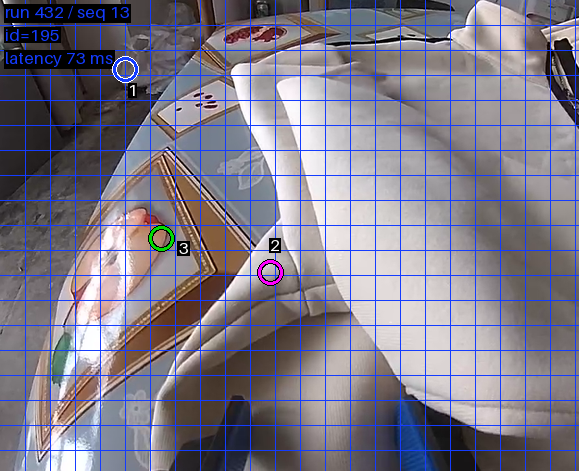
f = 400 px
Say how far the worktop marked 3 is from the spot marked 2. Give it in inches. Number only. 3
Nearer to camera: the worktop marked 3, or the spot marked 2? spot marked 2
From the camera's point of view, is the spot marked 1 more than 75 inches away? no
